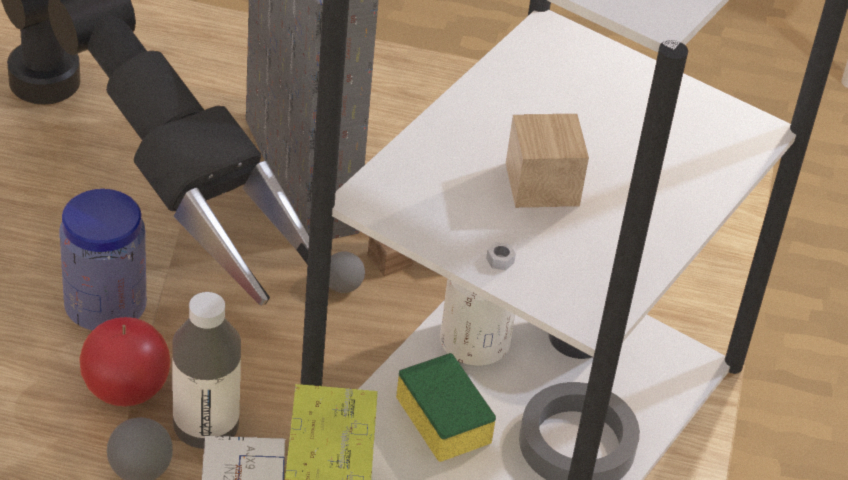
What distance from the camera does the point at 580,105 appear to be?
5.503 ft

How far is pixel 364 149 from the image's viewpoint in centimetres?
189.5

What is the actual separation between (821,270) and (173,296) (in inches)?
53.57

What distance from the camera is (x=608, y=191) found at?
160.4cm

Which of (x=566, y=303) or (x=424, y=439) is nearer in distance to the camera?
(x=566, y=303)

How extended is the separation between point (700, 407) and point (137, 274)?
0.53m

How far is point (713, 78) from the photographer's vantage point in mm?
3273

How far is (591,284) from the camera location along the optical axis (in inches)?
60.14

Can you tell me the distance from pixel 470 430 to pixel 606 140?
294 millimetres

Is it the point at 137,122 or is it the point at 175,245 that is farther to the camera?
the point at 175,245

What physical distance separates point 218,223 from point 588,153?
345 mm

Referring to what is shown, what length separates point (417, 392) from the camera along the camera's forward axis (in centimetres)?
177.3

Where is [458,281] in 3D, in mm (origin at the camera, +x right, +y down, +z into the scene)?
(26, 32, 1525)

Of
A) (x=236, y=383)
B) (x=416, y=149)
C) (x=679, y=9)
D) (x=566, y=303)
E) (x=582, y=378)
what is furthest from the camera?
(x=582, y=378)

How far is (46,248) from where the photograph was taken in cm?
192.7

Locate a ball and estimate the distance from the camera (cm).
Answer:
(346, 272), 188.8 cm

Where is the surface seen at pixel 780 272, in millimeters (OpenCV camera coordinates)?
(530, 48, 2961)

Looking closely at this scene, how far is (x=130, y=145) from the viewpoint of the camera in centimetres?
204.1
